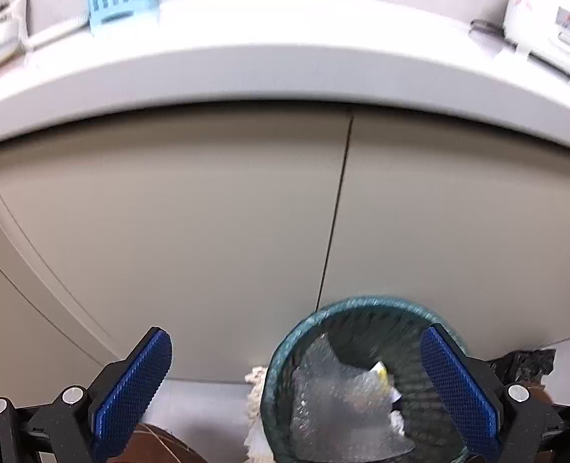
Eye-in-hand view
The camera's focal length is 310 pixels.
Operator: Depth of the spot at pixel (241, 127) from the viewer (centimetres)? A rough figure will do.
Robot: The depth is 22 centimetres.
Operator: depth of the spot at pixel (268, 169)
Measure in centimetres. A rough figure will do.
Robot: 25 centimetres, roughly.
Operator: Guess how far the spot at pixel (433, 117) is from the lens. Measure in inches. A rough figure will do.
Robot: That's 8 inches.
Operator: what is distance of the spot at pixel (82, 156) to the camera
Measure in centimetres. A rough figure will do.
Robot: About 22 centimetres from the camera.
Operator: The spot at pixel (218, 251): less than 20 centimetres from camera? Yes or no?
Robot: No.
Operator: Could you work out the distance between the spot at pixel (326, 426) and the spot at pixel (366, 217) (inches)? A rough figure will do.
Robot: Best guess: 13 inches.
